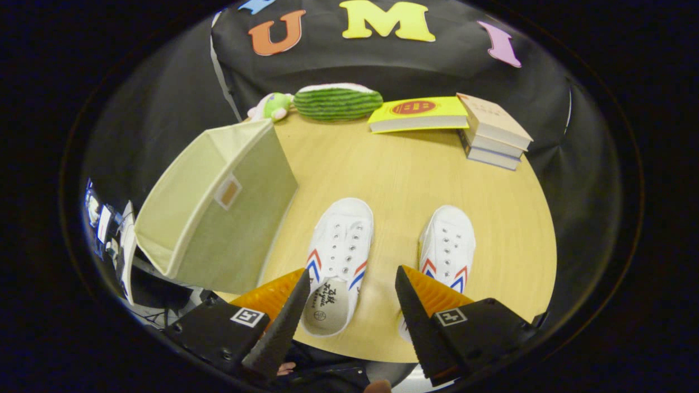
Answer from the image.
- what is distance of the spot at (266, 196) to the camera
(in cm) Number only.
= 25.7
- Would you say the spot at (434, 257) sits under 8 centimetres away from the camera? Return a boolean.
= False
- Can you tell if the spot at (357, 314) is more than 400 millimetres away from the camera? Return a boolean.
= False
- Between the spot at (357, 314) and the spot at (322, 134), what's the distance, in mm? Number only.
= 514
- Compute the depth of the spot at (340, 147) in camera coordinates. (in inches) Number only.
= 17.7
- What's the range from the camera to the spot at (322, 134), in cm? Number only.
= 50.9
